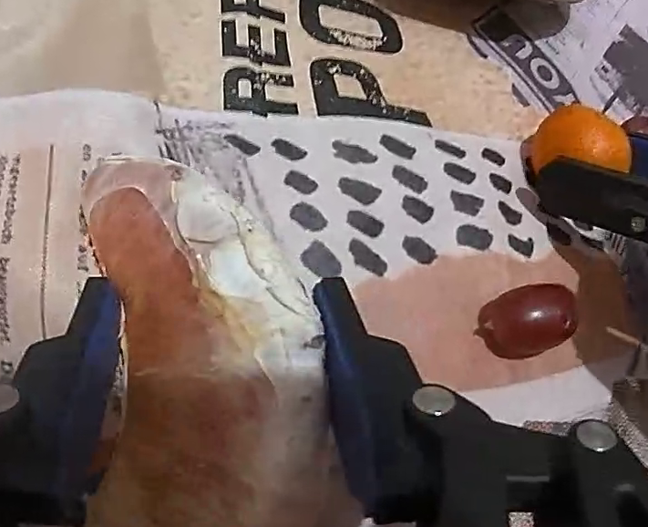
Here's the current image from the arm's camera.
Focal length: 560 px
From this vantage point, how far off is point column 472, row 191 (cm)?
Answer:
17.5
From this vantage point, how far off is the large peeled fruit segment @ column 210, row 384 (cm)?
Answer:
10.7
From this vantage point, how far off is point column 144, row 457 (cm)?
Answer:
10.2
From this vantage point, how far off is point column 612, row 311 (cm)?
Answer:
17.6
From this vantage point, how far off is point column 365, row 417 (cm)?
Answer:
8.6
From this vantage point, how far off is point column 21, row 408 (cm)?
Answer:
7.3
